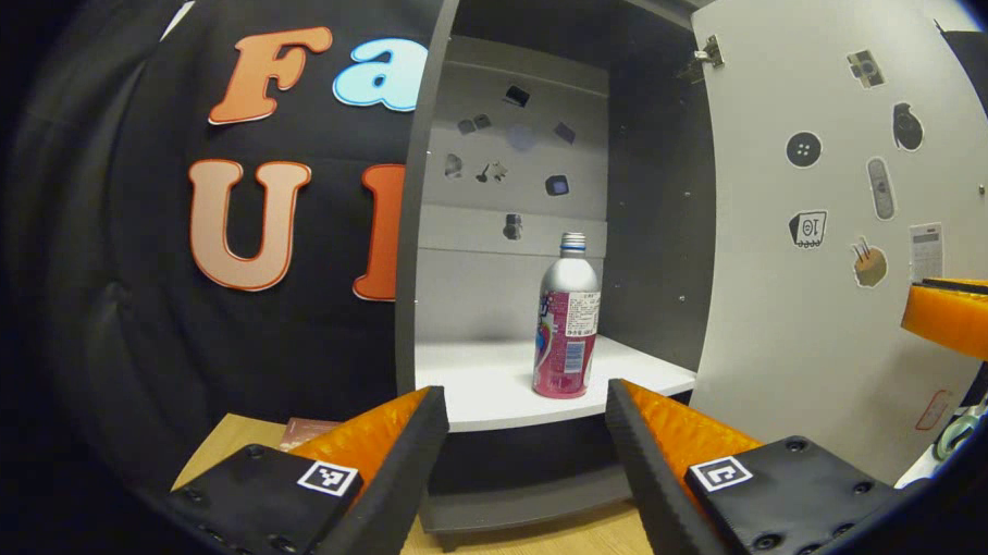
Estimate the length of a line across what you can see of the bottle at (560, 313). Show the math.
Actual size ≈ 6.1 cm
Opposite edges: (539, 312), (597, 317)
Size in the image = √((597 − 539)² + (317 − 312)²) = 58 px
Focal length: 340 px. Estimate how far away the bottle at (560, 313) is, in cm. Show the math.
Depth = focal length × actual size ÷ size in the image = 340 × 6.1 ÷ 58 = 35.8 cm
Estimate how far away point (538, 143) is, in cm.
61.2
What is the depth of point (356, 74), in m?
0.66
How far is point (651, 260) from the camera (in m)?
0.51
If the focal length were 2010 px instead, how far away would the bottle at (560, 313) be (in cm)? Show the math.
Depth = focal length × actual size ÷ size in the image = 2010 × 6.1 ÷ 58 = 211.4 cm
